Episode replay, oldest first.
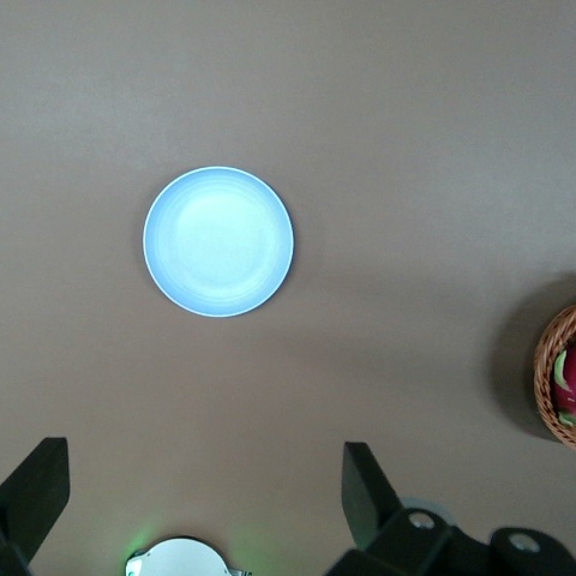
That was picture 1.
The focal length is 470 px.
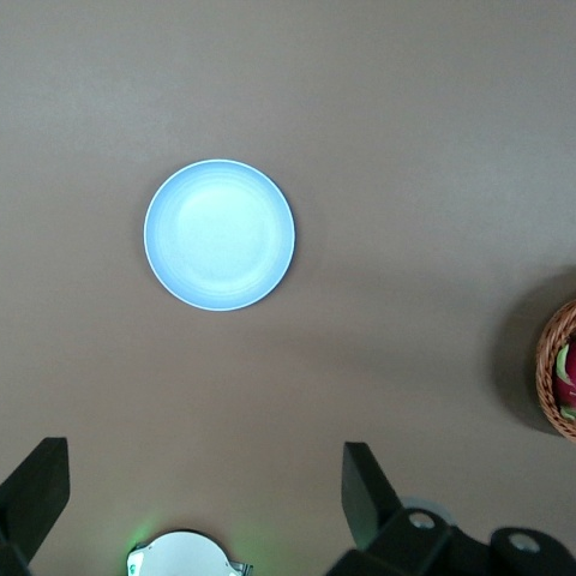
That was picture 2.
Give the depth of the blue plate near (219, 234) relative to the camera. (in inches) 25.0 in
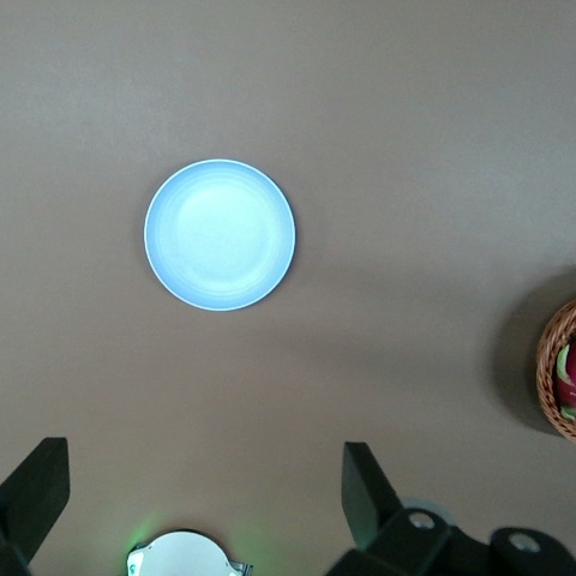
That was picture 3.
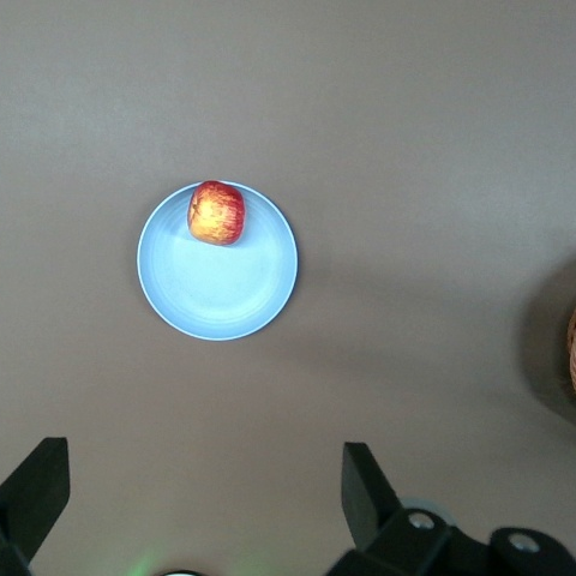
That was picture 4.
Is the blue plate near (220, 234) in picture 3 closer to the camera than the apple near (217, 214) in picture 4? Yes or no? no
